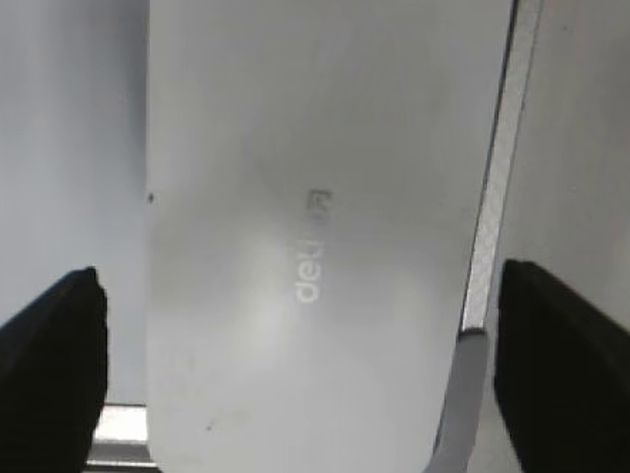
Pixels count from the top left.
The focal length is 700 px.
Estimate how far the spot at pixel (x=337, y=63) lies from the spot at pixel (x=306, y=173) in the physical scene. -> 0.022m
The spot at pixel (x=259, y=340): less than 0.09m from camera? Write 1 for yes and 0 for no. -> 0
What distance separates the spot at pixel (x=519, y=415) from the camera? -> 0.114m
